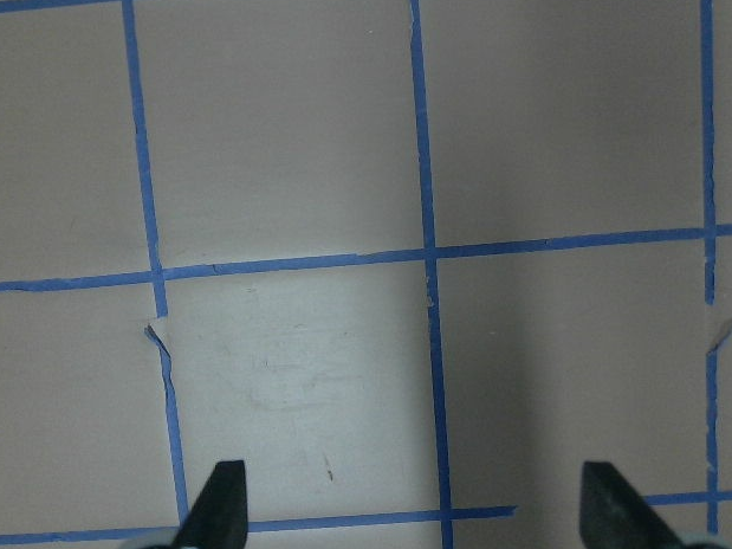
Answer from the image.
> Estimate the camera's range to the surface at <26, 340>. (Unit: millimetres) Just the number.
497
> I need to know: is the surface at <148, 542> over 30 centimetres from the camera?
yes
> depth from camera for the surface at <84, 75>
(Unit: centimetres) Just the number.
47.1
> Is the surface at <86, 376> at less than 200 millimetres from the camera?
no
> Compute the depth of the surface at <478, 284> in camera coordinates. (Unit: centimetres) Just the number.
48.0
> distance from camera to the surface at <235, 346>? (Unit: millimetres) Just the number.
492
